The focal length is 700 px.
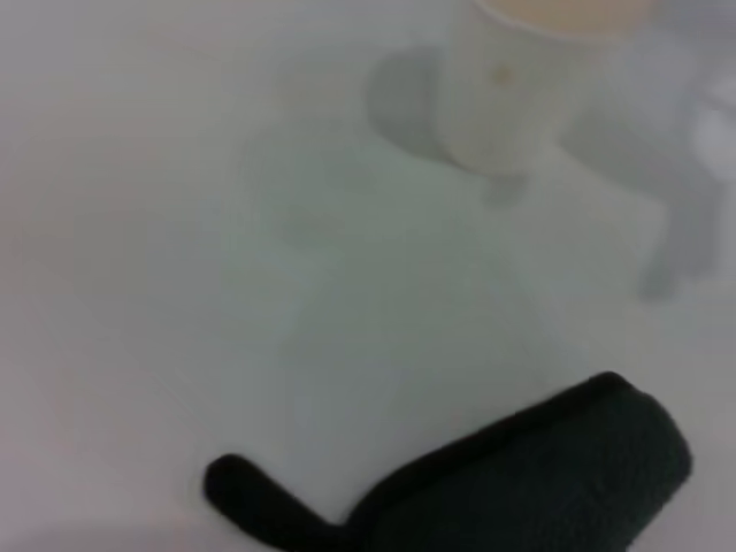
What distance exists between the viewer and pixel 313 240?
271 millimetres

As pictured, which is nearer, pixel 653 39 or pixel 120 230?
pixel 120 230

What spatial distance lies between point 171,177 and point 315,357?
0.10 meters

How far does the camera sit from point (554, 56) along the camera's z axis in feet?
0.76

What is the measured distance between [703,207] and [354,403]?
0.17m

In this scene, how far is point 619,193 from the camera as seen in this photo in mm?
299

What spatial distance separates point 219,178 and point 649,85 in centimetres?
20.7

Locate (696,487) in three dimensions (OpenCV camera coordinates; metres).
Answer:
(0.113, 0.070, 0.238)

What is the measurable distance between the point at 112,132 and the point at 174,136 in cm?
2.4

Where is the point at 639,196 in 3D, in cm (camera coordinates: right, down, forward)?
(11.9, -3.5, 30.0)

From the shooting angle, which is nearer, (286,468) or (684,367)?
(286,468)

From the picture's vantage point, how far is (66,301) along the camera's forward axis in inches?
9.73

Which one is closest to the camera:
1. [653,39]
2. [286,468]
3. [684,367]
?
[286,468]

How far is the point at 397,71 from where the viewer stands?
0.32 metres

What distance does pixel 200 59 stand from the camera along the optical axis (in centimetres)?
31.3

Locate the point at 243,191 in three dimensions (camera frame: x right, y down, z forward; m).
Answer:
(-0.047, -0.035, 0.280)

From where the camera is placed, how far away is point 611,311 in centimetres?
26.9

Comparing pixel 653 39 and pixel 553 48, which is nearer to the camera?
pixel 553 48

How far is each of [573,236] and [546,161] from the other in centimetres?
3.9

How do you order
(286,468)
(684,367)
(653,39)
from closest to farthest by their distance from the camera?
1. (286,468)
2. (684,367)
3. (653,39)

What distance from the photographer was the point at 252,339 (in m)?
0.25

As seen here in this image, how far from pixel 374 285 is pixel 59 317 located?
4.39 inches

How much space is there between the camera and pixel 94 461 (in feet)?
0.72
